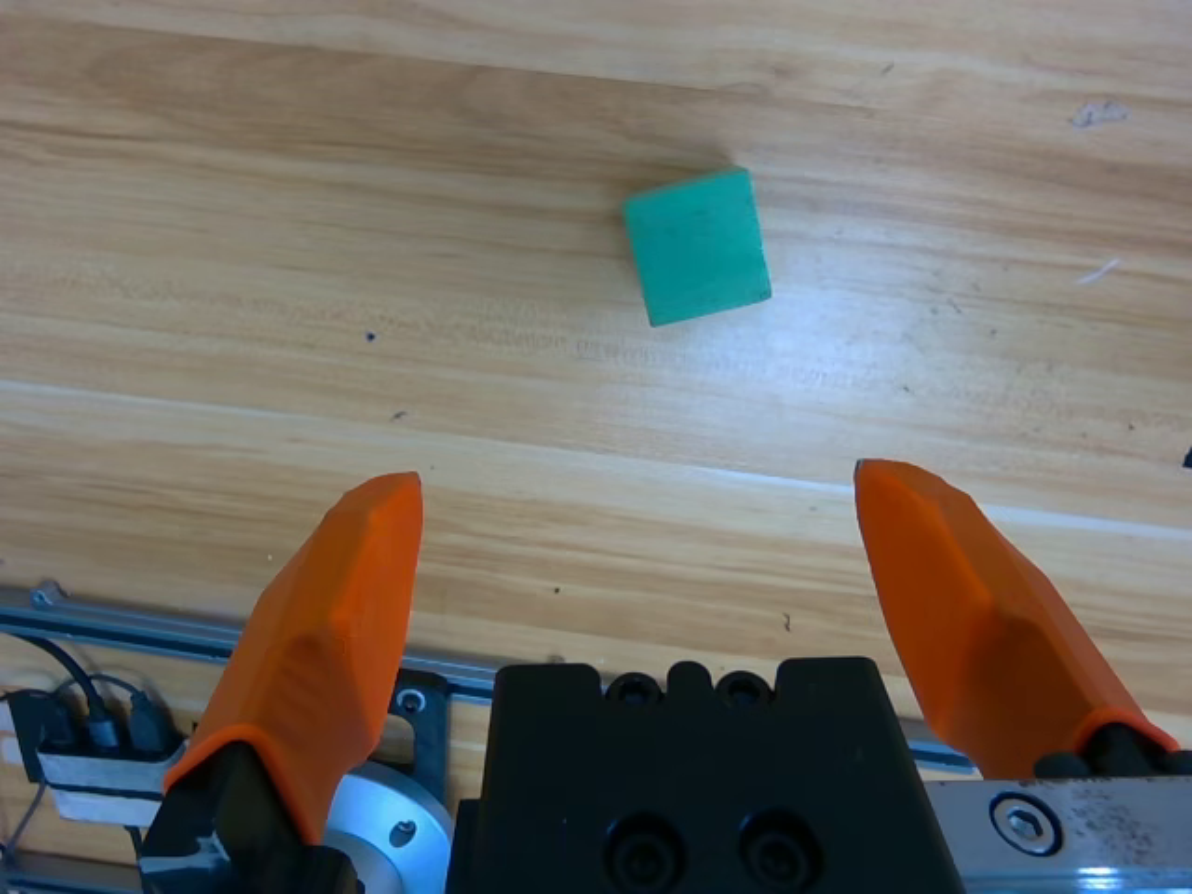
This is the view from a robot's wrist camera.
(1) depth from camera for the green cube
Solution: Approximately 23.0 cm.
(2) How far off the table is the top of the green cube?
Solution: Approximately 4.2 cm.
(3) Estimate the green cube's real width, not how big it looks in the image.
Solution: Approximately 4.0 cm.
